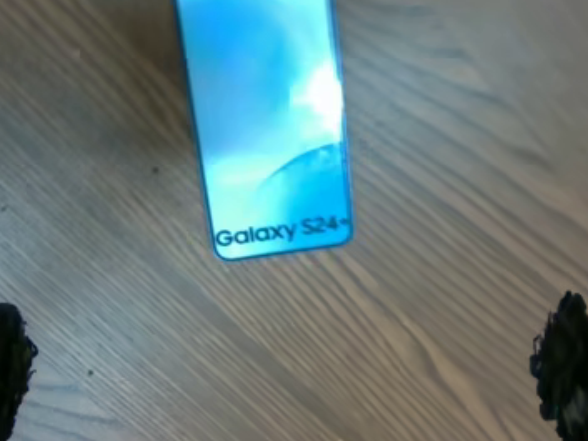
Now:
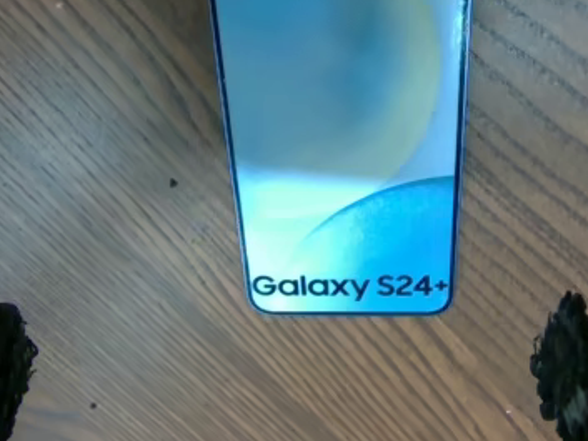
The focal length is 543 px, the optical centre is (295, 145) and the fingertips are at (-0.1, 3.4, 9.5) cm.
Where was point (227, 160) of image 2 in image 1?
[194, 148]
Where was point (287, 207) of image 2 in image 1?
[236, 175]
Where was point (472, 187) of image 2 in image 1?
[354, 153]
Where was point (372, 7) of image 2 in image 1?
[279, 40]
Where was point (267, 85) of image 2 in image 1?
[219, 93]
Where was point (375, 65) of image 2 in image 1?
[284, 75]
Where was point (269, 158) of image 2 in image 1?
[224, 143]
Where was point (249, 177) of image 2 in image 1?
[210, 157]
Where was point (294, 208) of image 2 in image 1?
[241, 176]
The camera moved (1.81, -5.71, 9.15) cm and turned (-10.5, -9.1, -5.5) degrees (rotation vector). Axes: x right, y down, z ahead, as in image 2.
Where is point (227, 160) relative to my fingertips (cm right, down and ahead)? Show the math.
Same point in image 1: (194, 148)
Lens distortion: small
Corrected for the turn = (194, 148) rotated by (10.5, 9.1, 5.5) degrees = (285, 43)
Disparity in y = 43 - 160 = -117 px
Pixels from centre = 43 - 145 = -102 px
Depth = (focal length × move down - pixels from centre × move ahead) / disparity = (543 × (-5.71) - (-102) × 9.15) / (-117) = (-3100.53 - (-933.3)) / (-117) = -2167.23 / (-117) = 18.5 cm
Right of the camera = (x - centre x) × depth / focal length = (227 - 295) × 18.5 / 543 = -2.3 cm
Down from the camera = (y - centre y) × depth / focal length = (160 - 145) × 18.5 / 543 = 0.5 cm
Offset = (right, down, depth) - fingertips = (-2.3, 0.5, 18.5) - (-0.1, 3.4, 9.5) = (-2.2, -2.9, 9.0) cm
Would closing now pinch that exact spot? no
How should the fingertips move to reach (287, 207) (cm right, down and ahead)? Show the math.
Same point in image 1: (236, 175)
Lens distortion: small
Corrected for the turn = (236, 175) rotated by (10.5, 9.1, 5.5) degrees = (325, 73)
Disparity in y = 73 - 207 = -134 px
Pixels from centre = 73 - 145 = -72 px
Depth = (focal length × move down - pixels from centre × move ahead) / disparity = (543 × (-5.71) - (-72) × 9.15) / (-134) = (-3100.53 - (-658.8)) / (-134) = -2441.73 / (-134) = 18.2 cm
Right of the camera = (x - centre x) × depth / focal length = (287 - 295) × 18.2 / 543 = -0.3 cm
Down from the camera = (y - centre y) × depth / focal length = (207 - 145) × 18.2 / 543 = 2.1 cm
Offset = (right, down, depth) - fingertips = (-0.3, 2.1, 18.2) - (-0.1, 3.4, 9.5) = (-0.2, -1.3, 8.7) cm
Would closing now pinch that exact spot? no
